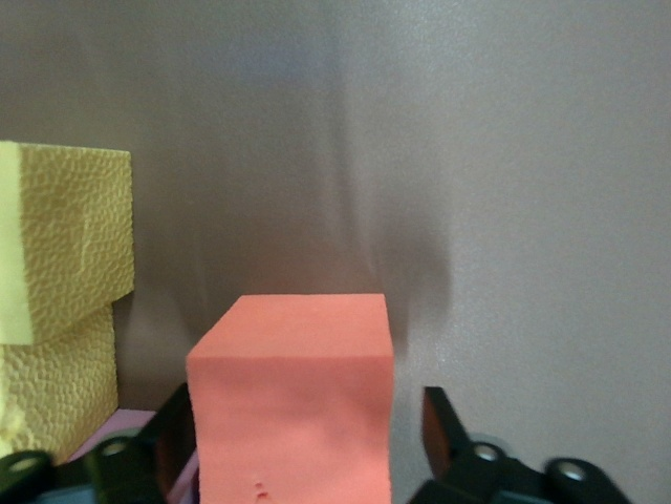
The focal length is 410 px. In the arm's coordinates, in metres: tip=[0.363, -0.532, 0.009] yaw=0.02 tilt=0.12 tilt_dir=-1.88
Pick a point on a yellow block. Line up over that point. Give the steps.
Yellow block: pixel (66, 200)
Spot straight below the gripper: (313, 410)
Offset right in the image ≈ -0.074 m
Offset up in the image ≈ 0.088 m
Image right, in the arm's axes = (cos(yaw), sin(yaw)) = (cos(0.02), sin(0.02)) = (1.000, 0.020)
Image up, in the arm's axes = (-sin(yaw), cos(yaw)) = (-0.020, 1.000)
Move = offset right * image right + offset up * image up = -0.074 * (1.000, 0.020) + 0.088 * (-0.020, 1.000) = (-0.076, 0.087) m
Goal = tip + move = (0.363, -0.532) + (-0.076, 0.087) = (0.287, -0.445) m
Length of the move = sqrt((-0.076)^2 + 0.087^2) = 0.116 m
Already lined up (within 0.02 m)? 0.116 >= 0.02, so no
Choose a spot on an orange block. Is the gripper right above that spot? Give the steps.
Orange block: pixel (291, 372)
Spot straight below the gripper: (313, 410)
Offset right in the image ≈ 0.000 m
Offset up in the image ≈ 0.039 m
Image right, in the arm's axes = (cos(yaw), sin(yaw)) = (cos(0.02), sin(0.02)) = (1.000, 0.020)
Image up, in the arm's axes = (-sin(yaw), cos(yaw)) = (-0.020, 1.000)
Move = offset right * image right + offset up * image up = 0.000 * (1.000, 0.020) + 0.039 * (-0.020, 1.000) = (-0.001, 0.039) m
Goal = tip + move = (0.363, -0.532) + (-0.001, 0.039) = (0.362, -0.493) m
Length of the move = sqrt((-0.001)^2 + 0.039^2) = 0.039 m
Lined up (within 0.02 m)? 0.039 >= 0.02, so no
